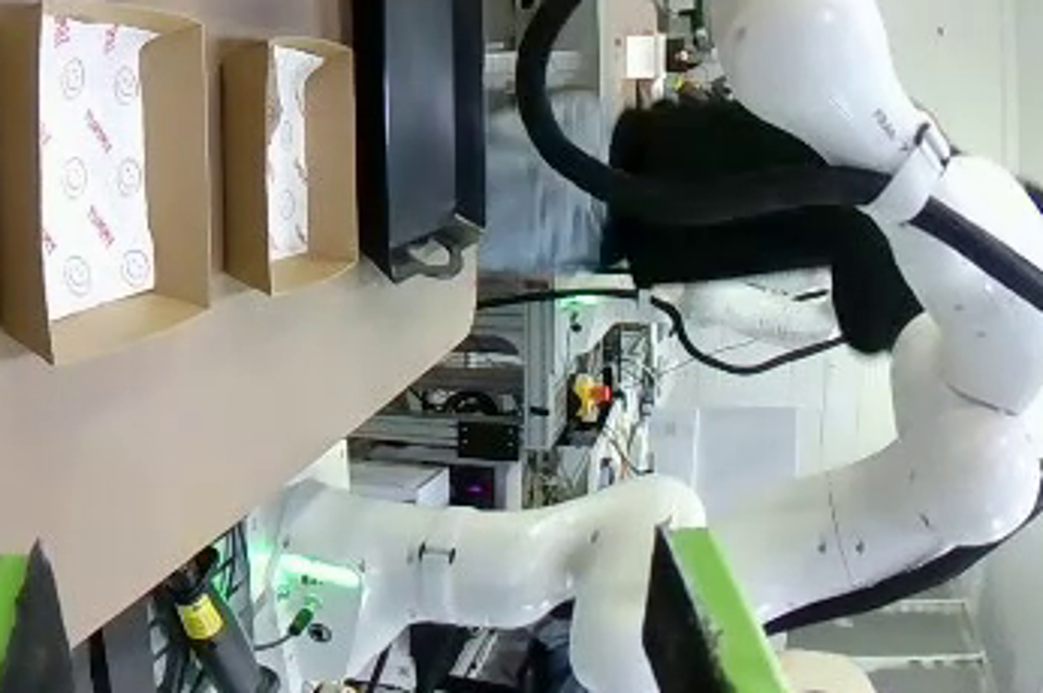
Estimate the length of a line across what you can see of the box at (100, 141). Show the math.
Actual span ≈ 15.4 cm
Edge pixels: (96, 3), (107, 349)
Span in the image = √((107 − 96)² + (349 − 3)²) = 346 px
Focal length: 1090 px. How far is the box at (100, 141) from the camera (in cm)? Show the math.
Depth = focal length × actual span / span in the image = 1090 × 15.4 / 346 = 48.5 cm
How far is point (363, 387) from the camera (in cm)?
81.2
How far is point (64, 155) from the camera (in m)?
0.466
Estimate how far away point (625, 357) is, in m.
2.888
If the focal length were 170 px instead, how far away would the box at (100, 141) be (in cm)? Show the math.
Depth = focal length × actual span / span in the image = 170 × 15.4 / 346 = 7.6 cm
